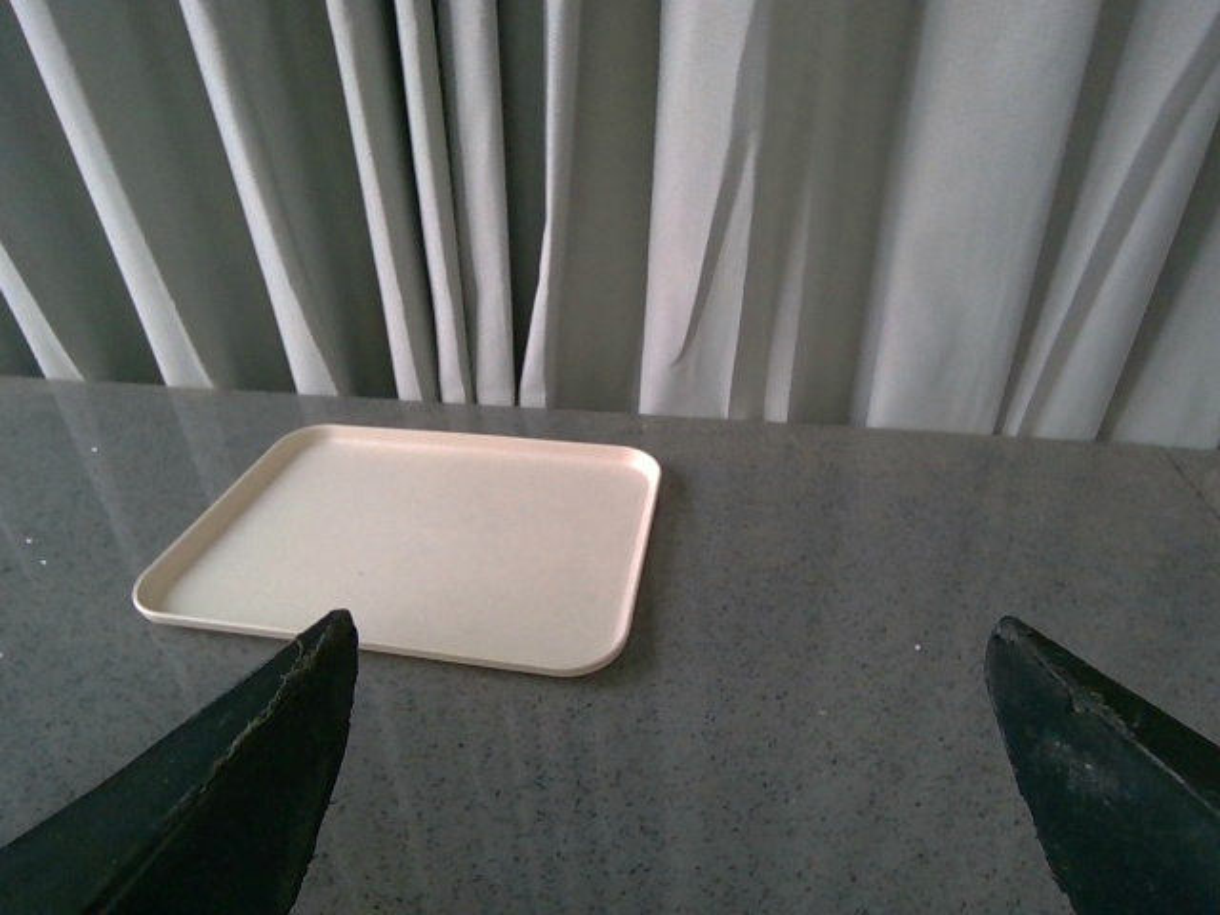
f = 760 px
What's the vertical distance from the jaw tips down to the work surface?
The tips are 23.8 cm up.
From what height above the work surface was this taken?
It's 31.0 cm up.
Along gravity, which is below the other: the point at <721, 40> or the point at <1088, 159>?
It's the point at <1088, 159>.
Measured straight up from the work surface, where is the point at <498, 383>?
Its height is 2.4 cm.
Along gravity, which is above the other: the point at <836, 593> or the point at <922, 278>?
It's the point at <922, 278>.
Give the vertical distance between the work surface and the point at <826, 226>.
Its height is 16.8 cm.
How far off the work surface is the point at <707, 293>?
Its height is 12.2 cm.
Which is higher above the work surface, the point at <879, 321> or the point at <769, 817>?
It's the point at <879, 321>.
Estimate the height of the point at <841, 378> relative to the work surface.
Its height is 3.9 cm.
